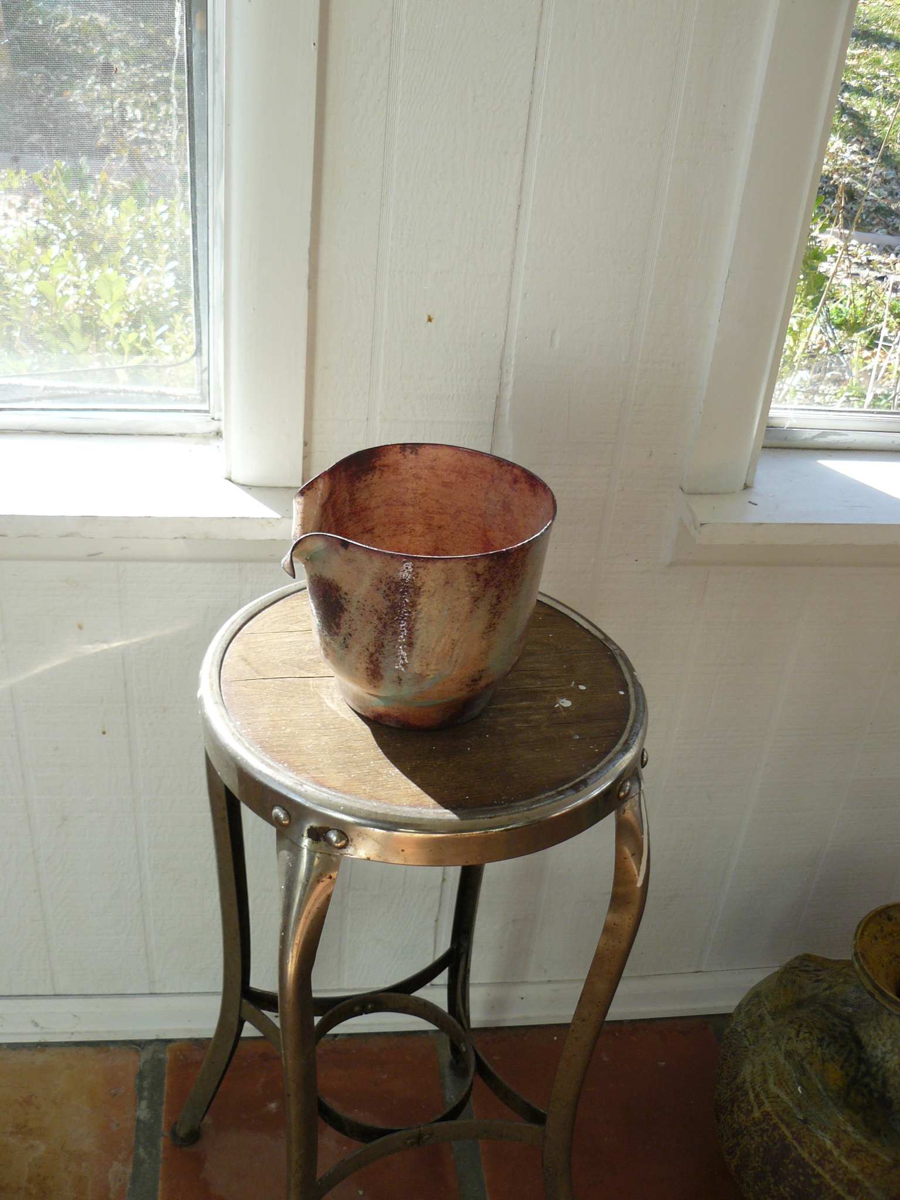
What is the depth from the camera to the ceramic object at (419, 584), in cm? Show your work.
Edges: (419, 442), (419, 728)
True size parallel to the image plane: about 18.5 cm
Size in the image = 728 - 442 = 286 px
Focal length: about 1250 px
Distance = focal length * true size / size in the image = 1250 * 18.5 / 286 = 80.9 cm
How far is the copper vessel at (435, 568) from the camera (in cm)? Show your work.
Edges: (419, 444), (419, 727)
True size parallel to the image plane: about 18.4 cm
Size in the image = 727 - 444 = 283 px
Distance = focal length * true size / size in the image = 1250 * 18.4 / 283 = 81.3 cm
